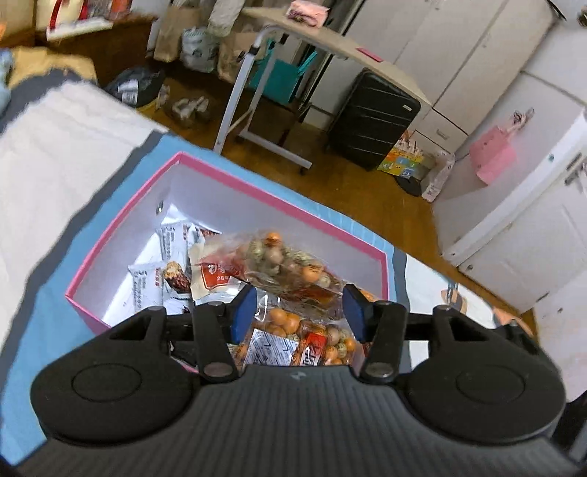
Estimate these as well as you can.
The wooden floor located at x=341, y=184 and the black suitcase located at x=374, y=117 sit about 39.9 cm from each other.
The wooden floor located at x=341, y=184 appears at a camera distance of 140.2 cm.
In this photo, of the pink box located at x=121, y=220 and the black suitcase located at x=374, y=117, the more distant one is the black suitcase.
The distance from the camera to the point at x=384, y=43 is 119.1 cm.
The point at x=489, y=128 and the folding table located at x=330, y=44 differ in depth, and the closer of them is the folding table located at x=330, y=44.
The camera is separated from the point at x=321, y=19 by 71.8 cm.
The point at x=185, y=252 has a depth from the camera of 30.2 cm.
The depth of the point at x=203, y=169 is 29.1 cm.
